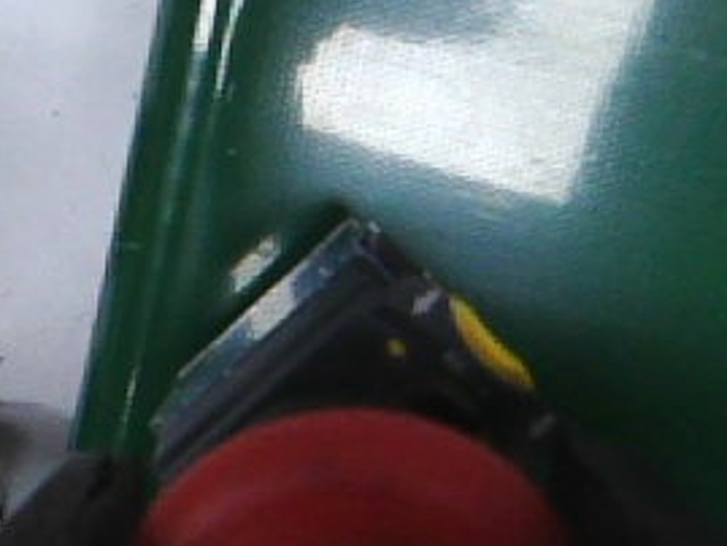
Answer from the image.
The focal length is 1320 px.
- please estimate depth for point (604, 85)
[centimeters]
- 17.7 centimeters.
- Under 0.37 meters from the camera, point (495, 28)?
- Yes.
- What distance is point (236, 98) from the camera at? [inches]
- 6.8 inches.
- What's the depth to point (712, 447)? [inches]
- 7.4 inches.
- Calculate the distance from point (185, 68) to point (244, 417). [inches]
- 2.1 inches.
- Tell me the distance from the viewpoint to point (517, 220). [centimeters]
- 18.0 centimeters.
